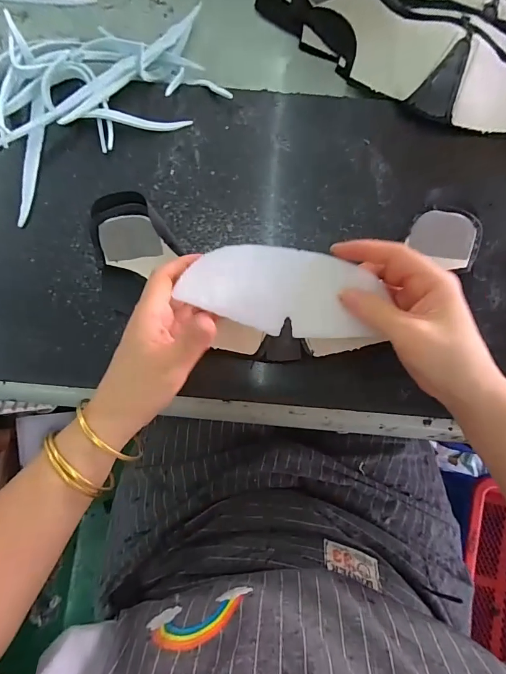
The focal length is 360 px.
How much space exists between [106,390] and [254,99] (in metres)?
0.304

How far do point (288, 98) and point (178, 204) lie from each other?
15.2cm

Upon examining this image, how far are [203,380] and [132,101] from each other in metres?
0.289

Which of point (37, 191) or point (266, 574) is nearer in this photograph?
point (266, 574)

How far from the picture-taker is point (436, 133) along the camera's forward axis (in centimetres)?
34.4

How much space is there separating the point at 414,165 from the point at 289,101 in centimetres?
13.4

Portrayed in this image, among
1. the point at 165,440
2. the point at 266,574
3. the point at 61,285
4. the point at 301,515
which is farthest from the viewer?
the point at 165,440

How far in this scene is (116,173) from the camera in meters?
0.335

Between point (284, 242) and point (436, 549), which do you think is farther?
point (436, 549)

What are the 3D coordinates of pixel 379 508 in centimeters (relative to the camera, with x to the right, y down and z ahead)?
(12.9, 17.4, 36.4)

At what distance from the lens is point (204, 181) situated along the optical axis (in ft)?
1.090

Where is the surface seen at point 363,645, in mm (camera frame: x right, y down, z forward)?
(59, 166, 193)

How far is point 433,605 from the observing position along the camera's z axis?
33.8cm

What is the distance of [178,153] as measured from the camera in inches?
13.30

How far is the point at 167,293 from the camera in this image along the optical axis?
0.830ft

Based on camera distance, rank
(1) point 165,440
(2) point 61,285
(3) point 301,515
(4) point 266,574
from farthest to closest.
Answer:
(1) point 165,440 → (3) point 301,515 → (2) point 61,285 → (4) point 266,574

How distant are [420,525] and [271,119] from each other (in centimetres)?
43.3

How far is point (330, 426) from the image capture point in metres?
0.334

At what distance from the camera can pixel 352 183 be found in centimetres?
33.4

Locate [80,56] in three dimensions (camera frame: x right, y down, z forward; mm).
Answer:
(-164, -268, 342)

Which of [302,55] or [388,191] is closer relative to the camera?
[388,191]

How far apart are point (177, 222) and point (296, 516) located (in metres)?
0.302

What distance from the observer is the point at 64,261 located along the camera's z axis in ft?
1.047
